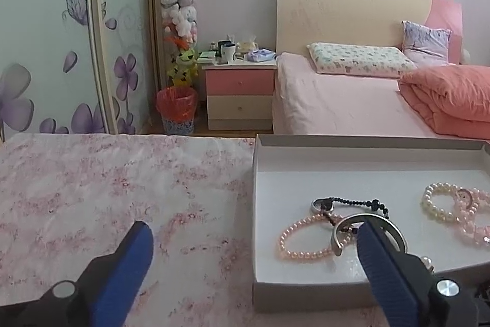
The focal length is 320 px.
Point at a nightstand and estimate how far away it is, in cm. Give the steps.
Pixel: (241, 87)
Edges: (239, 59), (239, 129)
Size in the image = 129 - 59 = 70 px
Physical size ≈ 45.5 cm
Distance = focal length · physical size / size in the image = 320 · 45.5 / 70 = 208.0 cm
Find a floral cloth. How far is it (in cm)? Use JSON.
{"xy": [332, 59], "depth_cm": 174.4}
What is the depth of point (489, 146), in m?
0.347
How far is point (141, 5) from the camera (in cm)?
182.6
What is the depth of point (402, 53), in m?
1.916
